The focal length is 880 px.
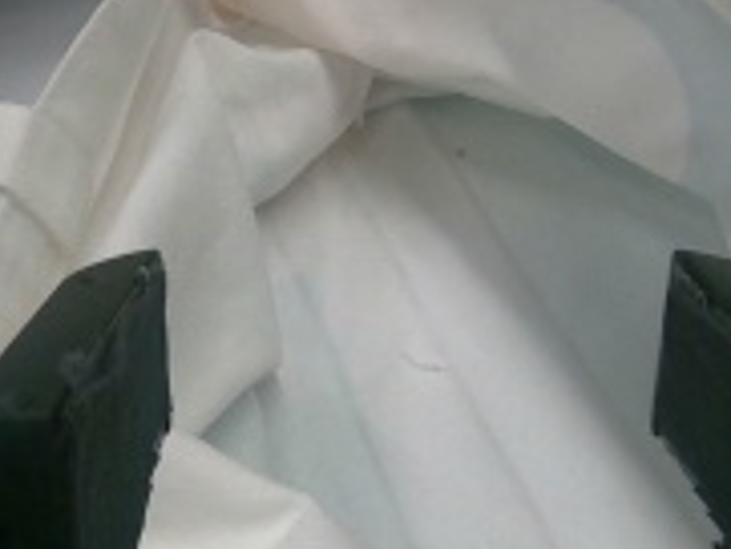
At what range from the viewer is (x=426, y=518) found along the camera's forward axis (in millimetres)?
233

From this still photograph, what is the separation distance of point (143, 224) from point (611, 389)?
0.450 ft

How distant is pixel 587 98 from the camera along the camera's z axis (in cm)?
24.1

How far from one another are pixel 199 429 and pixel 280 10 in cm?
13.8

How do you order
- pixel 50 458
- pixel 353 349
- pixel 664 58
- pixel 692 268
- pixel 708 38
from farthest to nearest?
1. pixel 353 349
2. pixel 664 58
3. pixel 708 38
4. pixel 692 268
5. pixel 50 458

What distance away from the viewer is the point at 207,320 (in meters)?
0.229

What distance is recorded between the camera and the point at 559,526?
0.227 m

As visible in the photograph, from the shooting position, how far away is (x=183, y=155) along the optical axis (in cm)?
23.0

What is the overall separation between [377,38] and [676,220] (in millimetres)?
112

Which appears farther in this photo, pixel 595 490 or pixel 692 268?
pixel 595 490

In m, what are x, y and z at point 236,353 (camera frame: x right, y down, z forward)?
(-0.035, 0.021, 0.238)

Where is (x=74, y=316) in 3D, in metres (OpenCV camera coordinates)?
(-0.028, 0.004, 0.084)

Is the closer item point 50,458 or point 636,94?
point 50,458

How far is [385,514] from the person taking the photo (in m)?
0.235

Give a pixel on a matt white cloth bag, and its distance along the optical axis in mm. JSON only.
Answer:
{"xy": [450, 389], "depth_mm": 256}

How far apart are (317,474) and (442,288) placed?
0.238ft

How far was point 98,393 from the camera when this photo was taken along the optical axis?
0.074 m

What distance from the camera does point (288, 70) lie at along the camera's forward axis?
0.279m
